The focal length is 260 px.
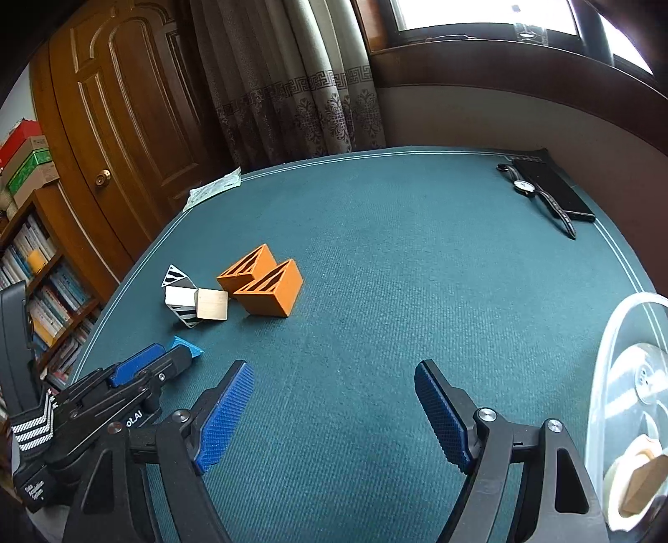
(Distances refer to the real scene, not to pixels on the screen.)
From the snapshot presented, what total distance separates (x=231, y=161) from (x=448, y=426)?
1.171 metres

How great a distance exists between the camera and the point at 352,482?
4.54 inches

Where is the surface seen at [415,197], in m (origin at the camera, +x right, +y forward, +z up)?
(0.097, 0.287, 0.117)

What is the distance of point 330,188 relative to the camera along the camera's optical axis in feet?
1.147

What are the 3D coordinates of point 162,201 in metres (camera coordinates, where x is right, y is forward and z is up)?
(-0.728, 0.852, 0.391)

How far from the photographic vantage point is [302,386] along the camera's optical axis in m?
0.164

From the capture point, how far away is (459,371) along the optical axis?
0.144 metres

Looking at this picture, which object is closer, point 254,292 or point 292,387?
point 292,387

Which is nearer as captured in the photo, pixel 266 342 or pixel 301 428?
pixel 301 428

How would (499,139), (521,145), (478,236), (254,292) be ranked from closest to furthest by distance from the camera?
(254,292), (478,236), (521,145), (499,139)

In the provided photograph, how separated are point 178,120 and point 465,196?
108.9 cm

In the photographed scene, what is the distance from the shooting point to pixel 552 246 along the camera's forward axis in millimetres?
186

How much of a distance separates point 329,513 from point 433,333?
5.29 inches

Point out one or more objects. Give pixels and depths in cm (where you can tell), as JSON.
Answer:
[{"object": "clear plastic container", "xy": [617, 376]}, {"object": "blue block", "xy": [196, 351], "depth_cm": 18.6}, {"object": "orange wedges", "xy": [266, 287], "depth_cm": 19.6}, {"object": "dark flat case", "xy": [550, 188]}]

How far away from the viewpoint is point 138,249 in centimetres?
87.1

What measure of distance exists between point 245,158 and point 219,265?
73.7cm

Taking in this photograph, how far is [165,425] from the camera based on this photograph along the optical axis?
63 millimetres

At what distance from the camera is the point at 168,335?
0.753 ft
